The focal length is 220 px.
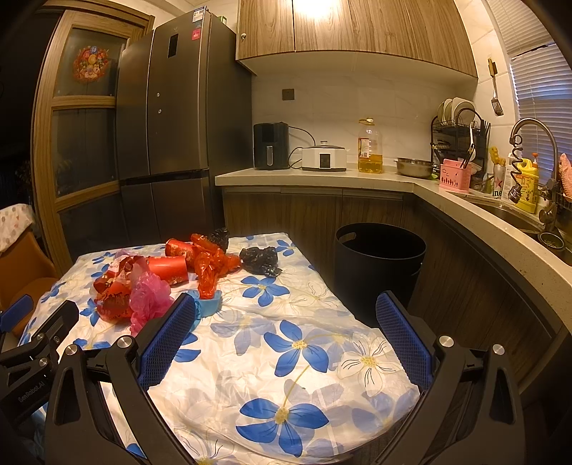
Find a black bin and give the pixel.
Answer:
(378, 257)

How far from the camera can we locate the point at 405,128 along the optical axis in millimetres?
1242

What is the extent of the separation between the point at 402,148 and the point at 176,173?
4.695 ft

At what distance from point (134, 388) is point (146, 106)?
1.33m

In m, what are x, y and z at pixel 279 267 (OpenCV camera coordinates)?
(-0.013, 0.078, 0.527)

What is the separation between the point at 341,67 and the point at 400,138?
63.4 cm

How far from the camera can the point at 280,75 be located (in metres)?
1.30

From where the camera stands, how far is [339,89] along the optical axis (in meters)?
1.26

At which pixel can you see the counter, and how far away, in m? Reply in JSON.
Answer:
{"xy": [321, 175], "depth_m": 0.969}

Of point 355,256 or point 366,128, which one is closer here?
point 355,256

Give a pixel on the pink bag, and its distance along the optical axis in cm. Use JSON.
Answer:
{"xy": [150, 297], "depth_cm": 25.9}

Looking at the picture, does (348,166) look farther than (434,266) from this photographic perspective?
Yes

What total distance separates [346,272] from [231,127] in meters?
1.11

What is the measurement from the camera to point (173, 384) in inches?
8.47

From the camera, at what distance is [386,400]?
197 millimetres

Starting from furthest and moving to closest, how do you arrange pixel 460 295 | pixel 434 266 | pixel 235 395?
pixel 434 266, pixel 460 295, pixel 235 395

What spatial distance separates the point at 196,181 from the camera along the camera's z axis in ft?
3.21

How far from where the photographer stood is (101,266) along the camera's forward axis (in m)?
0.47

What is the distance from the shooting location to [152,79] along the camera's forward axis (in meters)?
0.82

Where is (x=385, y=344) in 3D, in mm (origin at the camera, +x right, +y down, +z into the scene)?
(154, 168, 281)
